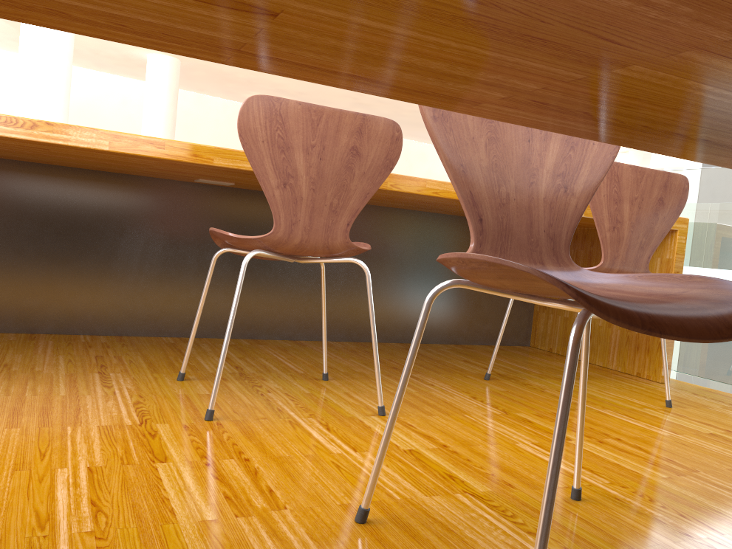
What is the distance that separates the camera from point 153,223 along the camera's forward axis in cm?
228

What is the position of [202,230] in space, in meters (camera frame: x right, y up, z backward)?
(-0.59, 0.16, -2.35)

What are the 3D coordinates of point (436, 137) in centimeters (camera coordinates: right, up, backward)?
(10, 19, -92)

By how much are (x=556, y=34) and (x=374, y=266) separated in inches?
87.3

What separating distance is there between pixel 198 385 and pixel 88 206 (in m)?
0.88

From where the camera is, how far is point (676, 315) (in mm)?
713

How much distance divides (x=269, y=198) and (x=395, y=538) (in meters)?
0.78

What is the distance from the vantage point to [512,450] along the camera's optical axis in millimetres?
1376

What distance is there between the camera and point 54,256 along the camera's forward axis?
7.06 feet

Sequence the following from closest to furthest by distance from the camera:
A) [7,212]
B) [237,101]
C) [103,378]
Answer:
1. [103,378]
2. [7,212]
3. [237,101]

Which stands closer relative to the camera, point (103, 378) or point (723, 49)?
point (723, 49)

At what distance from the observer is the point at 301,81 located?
917 centimetres

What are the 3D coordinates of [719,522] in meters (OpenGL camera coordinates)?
(0.59, -0.41, -1.08)

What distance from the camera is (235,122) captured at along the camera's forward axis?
10713 millimetres

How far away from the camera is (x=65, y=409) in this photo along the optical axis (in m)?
1.35

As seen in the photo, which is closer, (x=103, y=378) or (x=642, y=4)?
(x=642, y=4)

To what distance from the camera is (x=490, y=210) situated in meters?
0.96

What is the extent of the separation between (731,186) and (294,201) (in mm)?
1711

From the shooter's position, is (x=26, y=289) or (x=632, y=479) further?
(x=26, y=289)

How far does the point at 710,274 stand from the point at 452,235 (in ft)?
3.25

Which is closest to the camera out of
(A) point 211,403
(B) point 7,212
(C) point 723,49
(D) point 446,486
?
(C) point 723,49

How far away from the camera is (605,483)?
1.22 m

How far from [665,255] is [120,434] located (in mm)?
1976
